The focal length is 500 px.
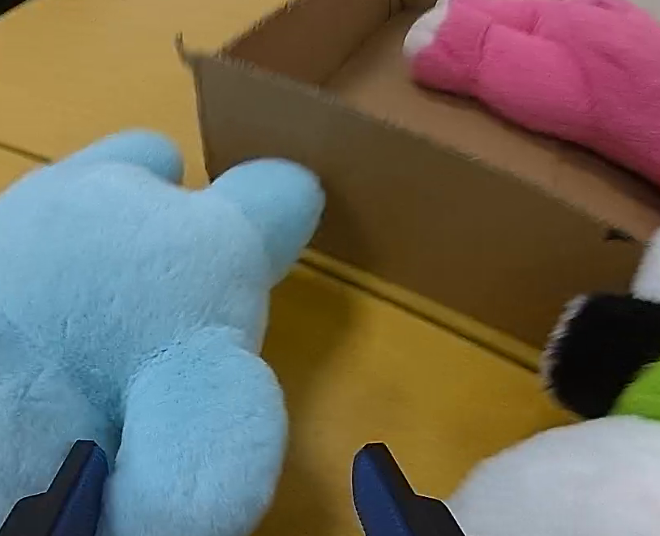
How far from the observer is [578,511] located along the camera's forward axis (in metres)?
0.091

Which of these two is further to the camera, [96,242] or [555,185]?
[555,185]

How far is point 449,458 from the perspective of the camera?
0.608ft

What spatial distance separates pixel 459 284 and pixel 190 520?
156 mm

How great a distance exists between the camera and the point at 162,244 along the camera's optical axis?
128 millimetres

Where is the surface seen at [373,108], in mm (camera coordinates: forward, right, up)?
(316, 31, 104)

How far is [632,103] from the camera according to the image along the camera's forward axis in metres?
0.262

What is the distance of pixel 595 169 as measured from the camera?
1.014ft

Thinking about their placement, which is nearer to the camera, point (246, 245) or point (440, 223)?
point (246, 245)

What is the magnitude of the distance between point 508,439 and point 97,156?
0.202 metres

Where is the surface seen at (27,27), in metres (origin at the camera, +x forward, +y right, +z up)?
(0.420, -0.307, 0.273)

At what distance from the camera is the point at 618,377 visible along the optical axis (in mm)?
125

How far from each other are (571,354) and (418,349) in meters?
0.086

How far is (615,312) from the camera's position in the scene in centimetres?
13.2

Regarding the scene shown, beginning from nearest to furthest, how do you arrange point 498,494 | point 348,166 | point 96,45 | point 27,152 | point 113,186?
point 498,494
point 113,186
point 348,166
point 27,152
point 96,45

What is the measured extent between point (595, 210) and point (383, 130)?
18.5 centimetres

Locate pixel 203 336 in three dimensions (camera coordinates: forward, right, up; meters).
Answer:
(0.125, -0.032, -0.018)

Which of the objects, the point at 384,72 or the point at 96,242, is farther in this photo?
the point at 384,72

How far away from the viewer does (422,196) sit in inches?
7.36

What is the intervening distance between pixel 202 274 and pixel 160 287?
12mm

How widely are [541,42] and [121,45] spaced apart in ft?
1.090

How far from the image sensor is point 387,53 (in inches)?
14.60

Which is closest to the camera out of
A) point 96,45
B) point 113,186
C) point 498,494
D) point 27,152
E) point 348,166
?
point 498,494
